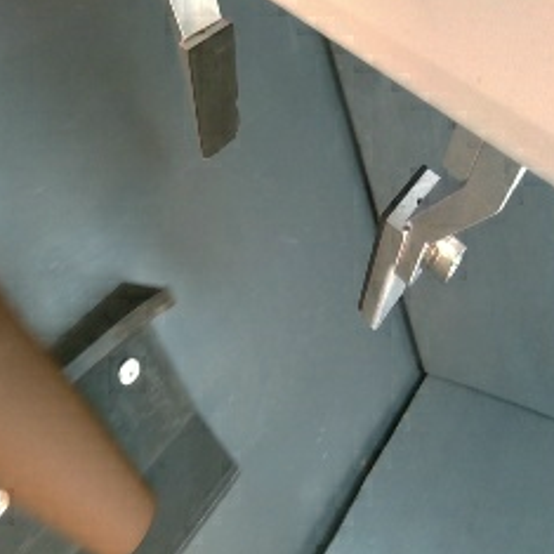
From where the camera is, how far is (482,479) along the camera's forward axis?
339 millimetres

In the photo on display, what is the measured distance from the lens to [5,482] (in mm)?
116

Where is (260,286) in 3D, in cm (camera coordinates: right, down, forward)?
(-1.2, 0.5, 27.1)

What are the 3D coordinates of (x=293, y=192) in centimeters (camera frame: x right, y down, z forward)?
(1.3, -5.0, 28.7)

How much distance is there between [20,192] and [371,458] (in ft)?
1.04

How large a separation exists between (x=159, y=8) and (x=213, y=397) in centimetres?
19.0

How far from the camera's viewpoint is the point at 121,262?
21.4 cm

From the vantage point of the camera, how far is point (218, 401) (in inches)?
9.91

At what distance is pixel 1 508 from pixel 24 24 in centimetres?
18.0

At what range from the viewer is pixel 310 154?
0.973 ft

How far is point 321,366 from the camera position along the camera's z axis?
1.010ft

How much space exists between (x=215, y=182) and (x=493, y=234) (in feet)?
0.81

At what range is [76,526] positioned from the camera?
15.3 cm

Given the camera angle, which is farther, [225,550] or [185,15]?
[225,550]

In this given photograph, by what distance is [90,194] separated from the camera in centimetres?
20.4

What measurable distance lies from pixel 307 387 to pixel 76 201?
0.20 m

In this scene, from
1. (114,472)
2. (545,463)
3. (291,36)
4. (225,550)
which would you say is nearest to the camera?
(114,472)

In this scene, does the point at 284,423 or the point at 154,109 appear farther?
the point at 284,423

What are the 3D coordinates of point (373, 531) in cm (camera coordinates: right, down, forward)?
(8.2, 16.2, 31.0)

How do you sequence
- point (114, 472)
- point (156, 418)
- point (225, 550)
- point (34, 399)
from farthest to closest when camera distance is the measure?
point (225, 550) > point (156, 418) > point (114, 472) > point (34, 399)

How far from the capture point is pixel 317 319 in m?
0.30

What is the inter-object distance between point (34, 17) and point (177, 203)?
0.10 meters

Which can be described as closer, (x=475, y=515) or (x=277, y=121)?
(x=277, y=121)
